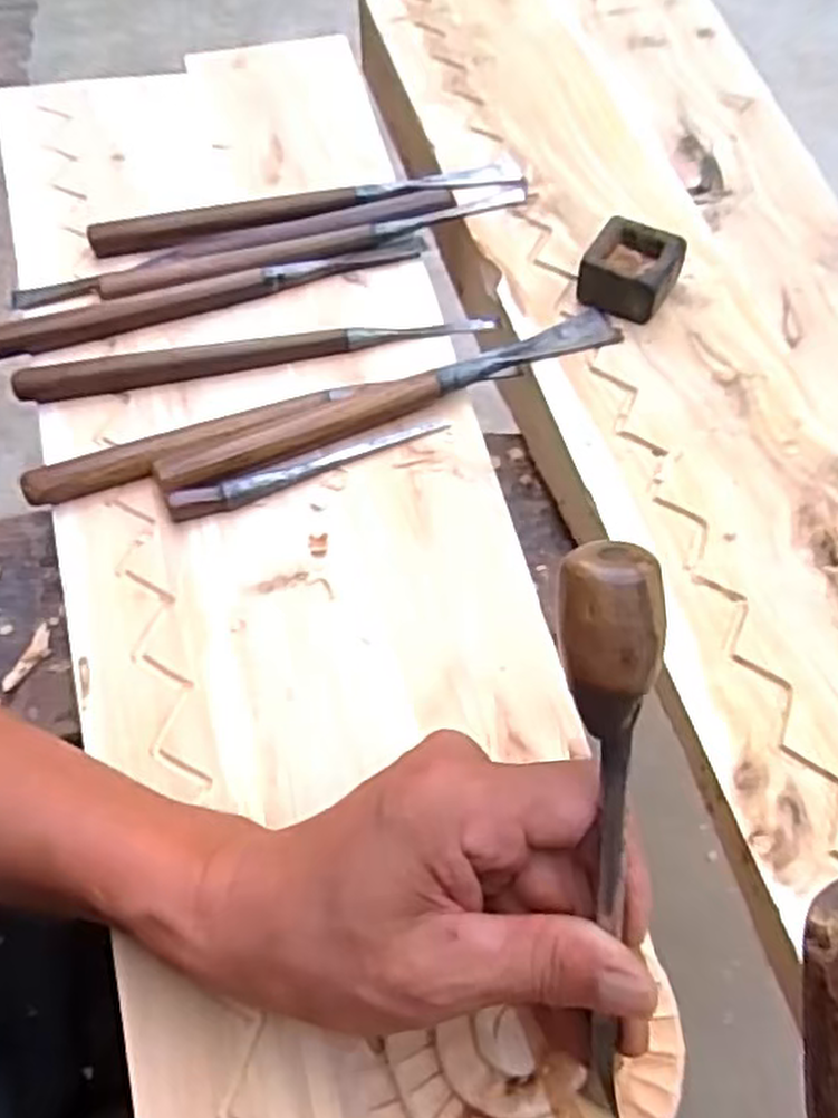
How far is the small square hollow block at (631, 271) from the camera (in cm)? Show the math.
Opposite edges: (583, 254), (675, 284)
Physical size ≈ 5.4 cm
Size in the image = √((675 - 583)² + (284 - 254)²) = 97 px
Focal length ≈ 890 px
Depth = focal length · physical size / size in the image = 890 · 5.4 / 97 = 49.5 cm
